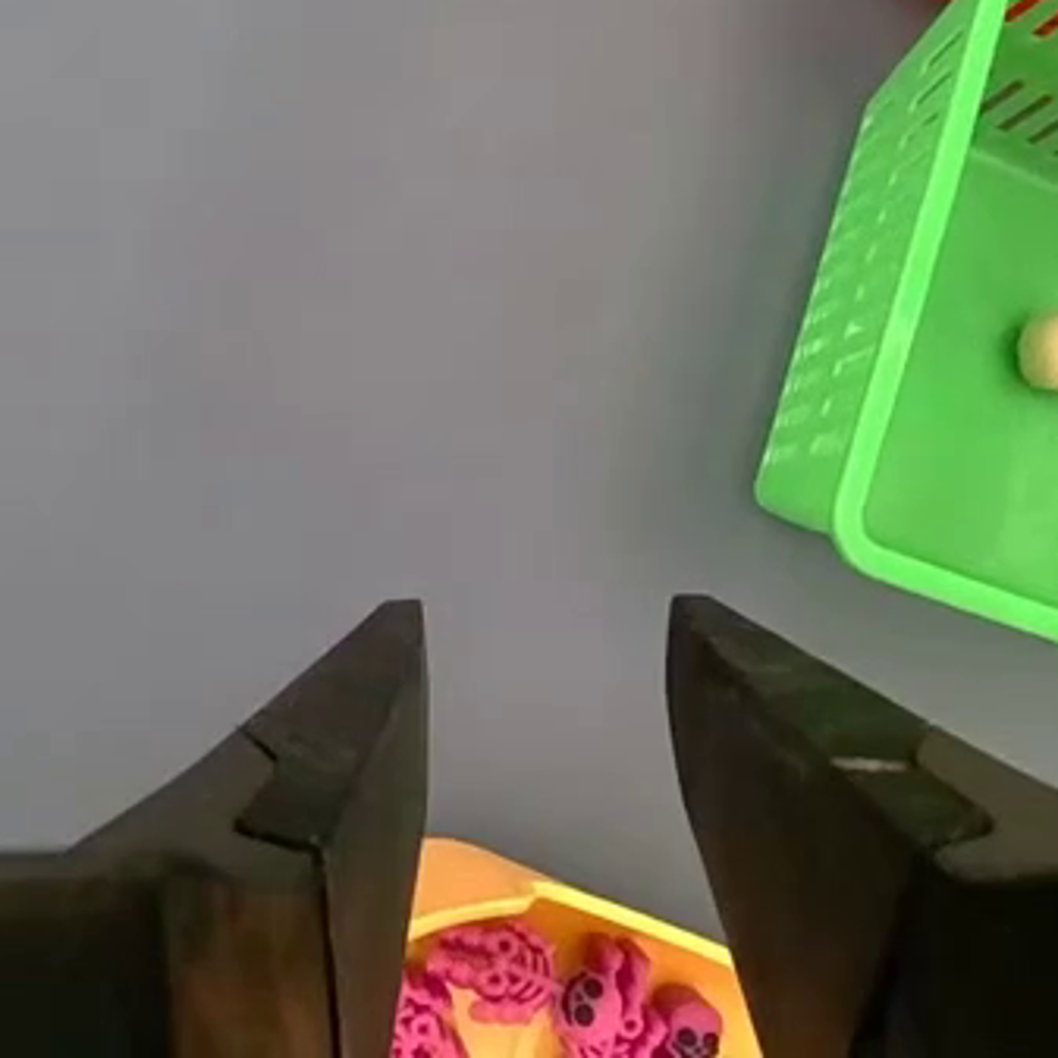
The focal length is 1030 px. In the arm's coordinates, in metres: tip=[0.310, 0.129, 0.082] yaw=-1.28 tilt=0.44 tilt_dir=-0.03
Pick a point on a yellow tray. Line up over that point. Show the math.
Yellow tray: at (469, 890)
Spot straight below the gripper: (434, 620)
Gap right in the image ≈ 0.000 m
Gap up in the image ≈ -0.039 m
Image right, in the arm's axes = (cos(yaw), sin(yaw)) = (cos(-1.28), sin(-1.28)) = (0.287, -0.958)
Image up, in the arm's axes = (-sin(yaw), cos(yaw)) = (0.958, 0.287)
Move = gap right × image right + gap up × image up = 0.000 × (0.287, -0.958) + (-0.039) × (0.958, 0.287) = (-0.037, -0.011) m
Goal = tip + move = (0.310, 0.129) + (-0.037, -0.011) = (0.273, 0.118) m
Distance to move = √((-0.037)² + (-0.011)²) = 0.039 m
Lined up to begin with (within 0.02 m)? 0.039 ≥ 0.02, so no
